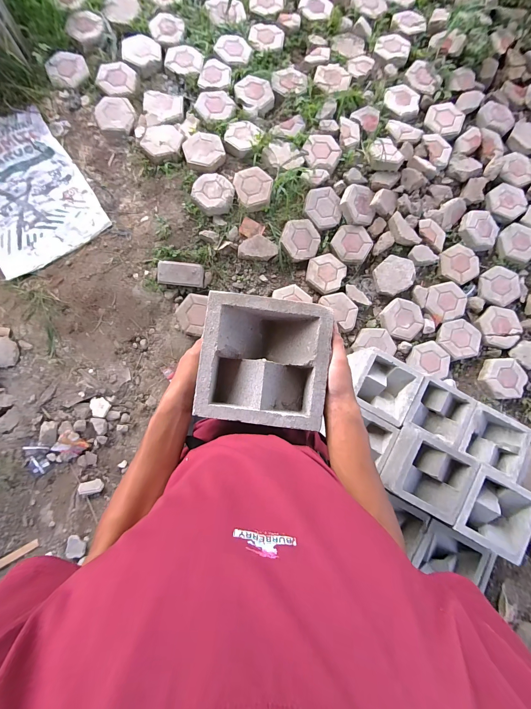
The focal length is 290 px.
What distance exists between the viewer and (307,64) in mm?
1620

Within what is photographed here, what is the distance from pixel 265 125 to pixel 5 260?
1.472 metres

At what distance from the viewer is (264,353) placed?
51.3 cm

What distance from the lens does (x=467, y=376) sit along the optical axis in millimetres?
1507

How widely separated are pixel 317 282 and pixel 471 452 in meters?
0.956

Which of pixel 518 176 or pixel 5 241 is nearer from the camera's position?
pixel 5 241

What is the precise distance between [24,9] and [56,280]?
4.729 feet

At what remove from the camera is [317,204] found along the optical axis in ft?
4.895

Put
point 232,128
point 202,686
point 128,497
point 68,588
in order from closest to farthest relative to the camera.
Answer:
point 202,686, point 68,588, point 128,497, point 232,128

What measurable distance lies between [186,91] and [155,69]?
0.685ft

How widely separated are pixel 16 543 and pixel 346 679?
5.577ft

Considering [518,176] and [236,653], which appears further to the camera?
[518,176]

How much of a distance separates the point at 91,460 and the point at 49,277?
2.877 ft

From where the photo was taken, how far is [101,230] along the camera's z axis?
4.716ft

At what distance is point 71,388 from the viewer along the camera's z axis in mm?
1365

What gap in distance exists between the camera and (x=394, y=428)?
0.958 meters

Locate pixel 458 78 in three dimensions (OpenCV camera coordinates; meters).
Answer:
(1.091, -1.558, 1.652)

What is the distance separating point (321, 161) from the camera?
1529 mm

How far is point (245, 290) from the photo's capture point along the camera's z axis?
1479 mm

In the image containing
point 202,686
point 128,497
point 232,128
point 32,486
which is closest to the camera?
point 202,686

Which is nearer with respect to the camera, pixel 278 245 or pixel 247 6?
pixel 278 245

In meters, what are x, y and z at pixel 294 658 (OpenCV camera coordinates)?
(0.015, 0.156, 0.150)

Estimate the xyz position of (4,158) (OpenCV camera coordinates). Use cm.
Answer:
(-131.7, -98.8, 147.5)
